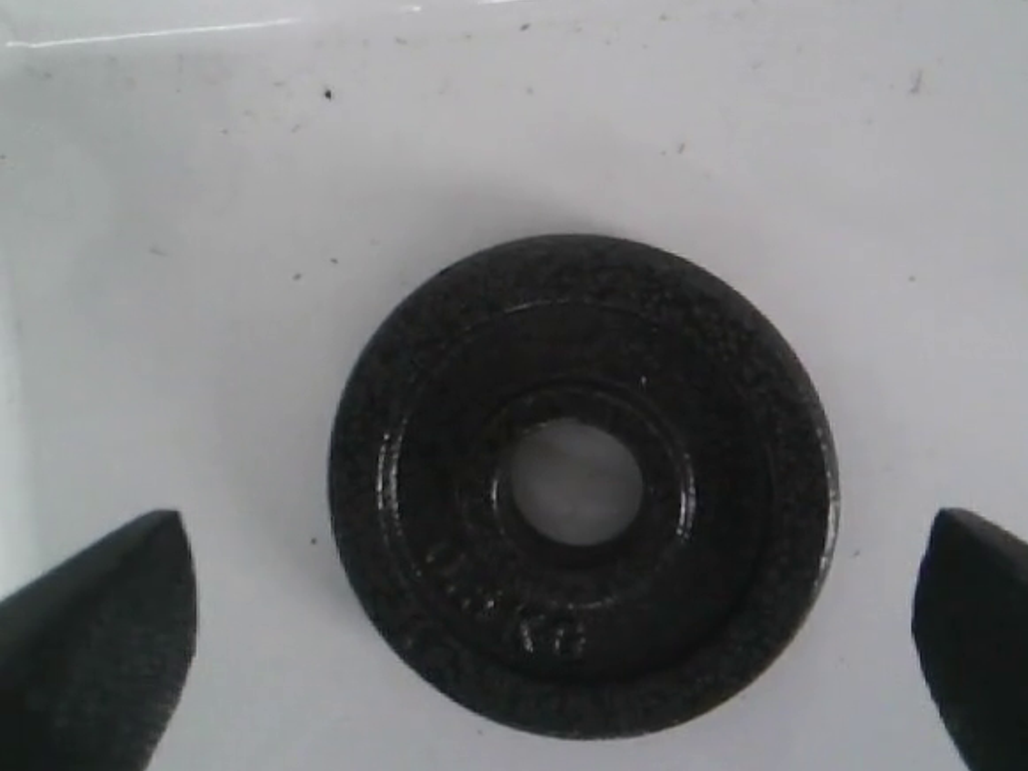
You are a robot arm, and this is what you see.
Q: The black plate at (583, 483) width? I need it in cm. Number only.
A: 9.2
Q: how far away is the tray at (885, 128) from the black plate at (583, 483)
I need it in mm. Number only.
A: 86
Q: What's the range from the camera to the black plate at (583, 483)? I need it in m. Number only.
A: 0.170
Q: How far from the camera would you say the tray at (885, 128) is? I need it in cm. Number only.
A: 15.8
